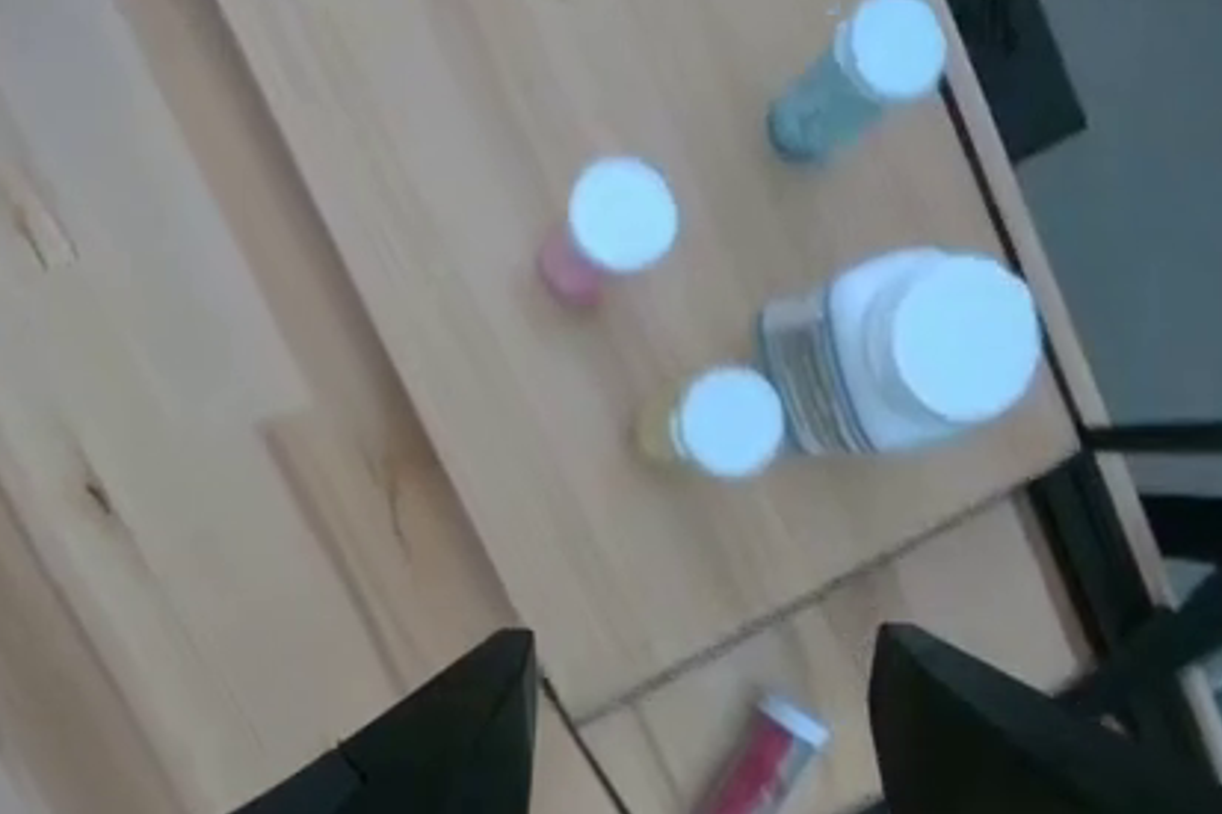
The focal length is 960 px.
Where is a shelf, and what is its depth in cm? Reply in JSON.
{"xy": [424, 353], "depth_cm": 27.8}
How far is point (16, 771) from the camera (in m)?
0.299
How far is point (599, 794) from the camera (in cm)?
34.2
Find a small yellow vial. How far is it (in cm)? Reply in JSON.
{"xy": [726, 427], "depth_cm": 23.4}
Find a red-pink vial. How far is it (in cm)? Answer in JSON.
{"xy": [758, 774], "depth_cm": 33.9}
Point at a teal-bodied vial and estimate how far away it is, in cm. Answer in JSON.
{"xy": [853, 69], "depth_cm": 24.0}
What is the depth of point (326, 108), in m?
0.269
